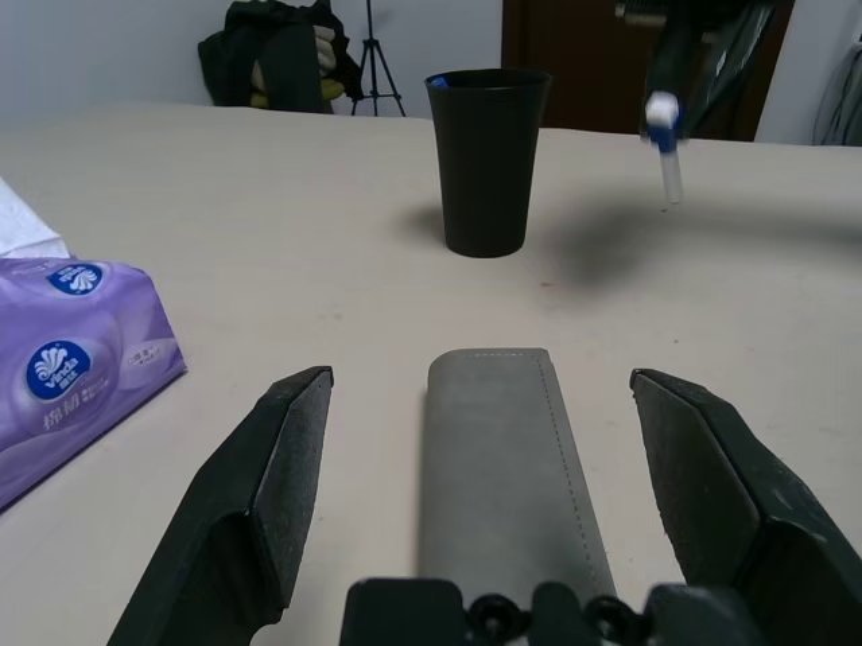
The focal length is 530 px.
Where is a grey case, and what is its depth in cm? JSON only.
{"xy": [507, 524], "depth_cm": 16.8}
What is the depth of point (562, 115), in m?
2.13
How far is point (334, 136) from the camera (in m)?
0.72
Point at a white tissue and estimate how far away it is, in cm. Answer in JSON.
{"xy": [24, 236], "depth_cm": 24.6}
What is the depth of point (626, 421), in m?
0.24
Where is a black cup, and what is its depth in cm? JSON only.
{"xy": [486, 111], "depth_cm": 31.9}
